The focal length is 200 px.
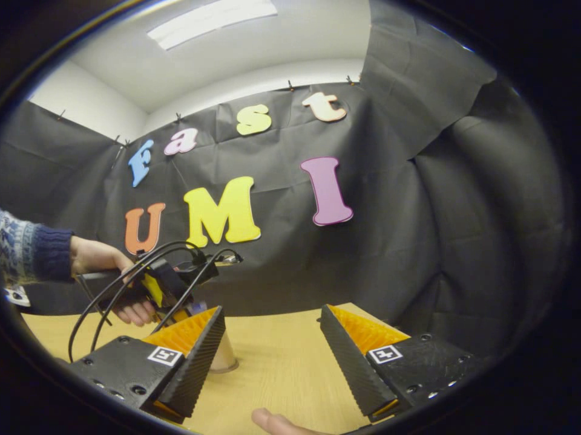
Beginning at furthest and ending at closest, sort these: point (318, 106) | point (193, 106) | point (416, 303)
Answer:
point (193, 106) > point (318, 106) > point (416, 303)

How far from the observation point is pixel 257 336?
44.9 cm

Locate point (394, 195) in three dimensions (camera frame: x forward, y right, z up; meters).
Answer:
(0.679, 0.408, 0.099)

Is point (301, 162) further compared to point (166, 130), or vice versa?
point (166, 130)

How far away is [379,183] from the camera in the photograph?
0.70 m

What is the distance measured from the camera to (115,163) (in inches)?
40.03

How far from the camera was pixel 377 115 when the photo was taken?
0.77 metres

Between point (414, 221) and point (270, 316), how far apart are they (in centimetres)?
68.3

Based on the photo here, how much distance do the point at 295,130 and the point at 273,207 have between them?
46.6cm

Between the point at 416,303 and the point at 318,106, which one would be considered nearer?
the point at 416,303

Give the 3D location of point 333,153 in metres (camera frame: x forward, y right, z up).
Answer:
(0.763, 0.183, 0.306)

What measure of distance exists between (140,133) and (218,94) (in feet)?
3.79

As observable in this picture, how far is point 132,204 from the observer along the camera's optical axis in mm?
882

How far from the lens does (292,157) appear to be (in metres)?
0.81

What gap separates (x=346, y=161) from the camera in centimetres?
73.8

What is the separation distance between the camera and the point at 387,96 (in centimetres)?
71.7

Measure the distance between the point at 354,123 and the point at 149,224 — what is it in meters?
1.17

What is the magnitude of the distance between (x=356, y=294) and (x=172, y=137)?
1428mm

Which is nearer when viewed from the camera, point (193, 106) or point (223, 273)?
point (223, 273)

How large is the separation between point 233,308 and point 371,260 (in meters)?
0.57

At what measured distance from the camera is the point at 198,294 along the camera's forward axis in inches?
26.84

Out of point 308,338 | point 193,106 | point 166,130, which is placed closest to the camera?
point 308,338

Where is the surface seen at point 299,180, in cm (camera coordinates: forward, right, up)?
(75.5, 3.9, 16.7)
